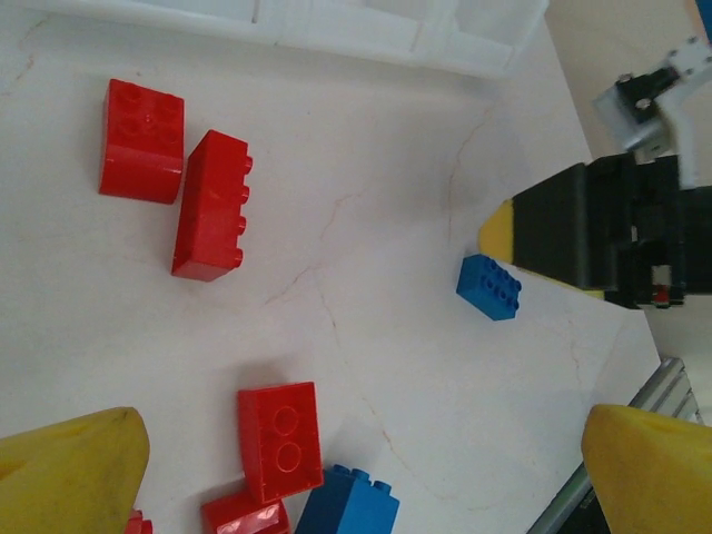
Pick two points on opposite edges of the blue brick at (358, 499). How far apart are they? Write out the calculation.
Physical span ≈ 4.4 cm
Opposite edges: (308, 499), (396, 499)
Span in the image = 396 - 308 = 88 px
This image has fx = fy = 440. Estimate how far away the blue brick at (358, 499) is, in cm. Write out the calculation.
Depth = focal length · physical span / span in the image = 440 · 4.4 / 88 = 22.0 cm
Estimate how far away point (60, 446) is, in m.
0.075
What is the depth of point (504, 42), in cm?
35.9
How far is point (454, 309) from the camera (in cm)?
32.0
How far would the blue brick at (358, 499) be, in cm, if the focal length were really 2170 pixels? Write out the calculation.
Depth = focal length · physical span / span in the image = 2170 · 4.4 / 88 = 108.5 cm
